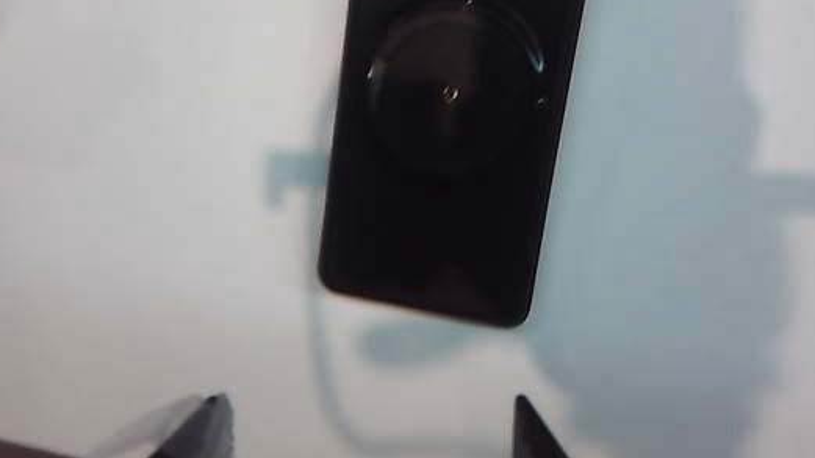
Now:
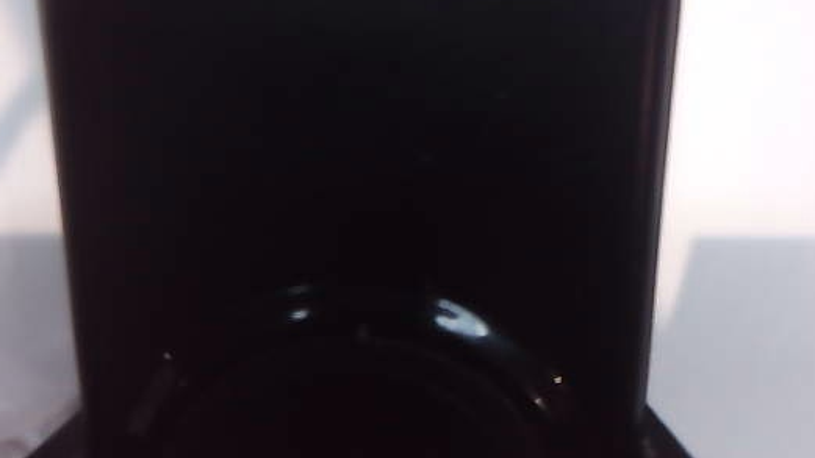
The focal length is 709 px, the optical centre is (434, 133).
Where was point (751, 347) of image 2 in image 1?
[631, 73]
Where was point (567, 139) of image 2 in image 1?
out of view
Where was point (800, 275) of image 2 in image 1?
[656, 40]
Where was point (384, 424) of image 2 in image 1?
[467, 38]
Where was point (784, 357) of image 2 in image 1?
[646, 80]
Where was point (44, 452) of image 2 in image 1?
on the gripper
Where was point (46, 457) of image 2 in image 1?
on the gripper
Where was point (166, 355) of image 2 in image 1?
[389, 8]
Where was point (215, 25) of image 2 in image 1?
out of view
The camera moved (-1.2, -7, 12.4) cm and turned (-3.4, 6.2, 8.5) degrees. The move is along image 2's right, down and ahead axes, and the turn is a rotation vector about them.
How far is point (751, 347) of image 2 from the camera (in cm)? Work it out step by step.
Match in image 1: (631, 73)
Lens distortion: small
Without the rotation = (631, 73) rotated by (3.4, -6.2, -8.5) degrees = (538, 10)
Disparity in y = 10 - 347 = -337 px
Pixels from centre = 10 - 133 = -123 px
Depth = (focal length * move down - pixels from centre * move ahead) / disparity = (709 * (-7) - (-123) * 12.4) / (-337) = (-4963 - (-1525.2)) / (-337) = -3437.8 / (-337) = 10.2 cm
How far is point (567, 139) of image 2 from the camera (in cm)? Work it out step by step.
Match in image 1: out of view, so can't triangulate
Depth ≈ 7.3 cm
